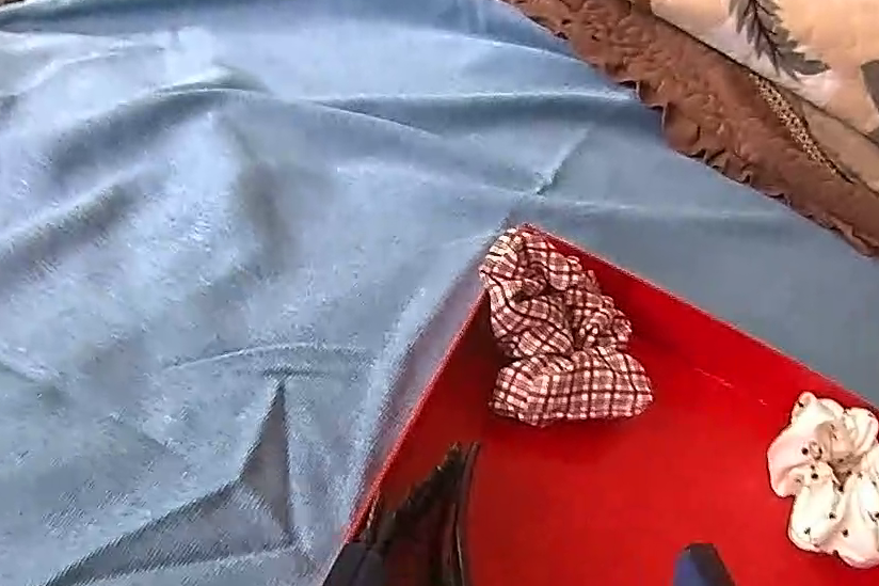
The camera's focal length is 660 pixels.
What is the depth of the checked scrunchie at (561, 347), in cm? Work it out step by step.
Actual size ≈ 7.6 cm
Edge pixels: (561, 248), (574, 422)
Apparent size = √((574 − 561)² + (422 − 248)²) = 174 px
Depth = focal length × actual size / apparent size = 660 × 7.6 / 174 = 28.8 cm
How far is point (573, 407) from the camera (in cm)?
27.2
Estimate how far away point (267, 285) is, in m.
0.284
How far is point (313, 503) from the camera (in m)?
0.232
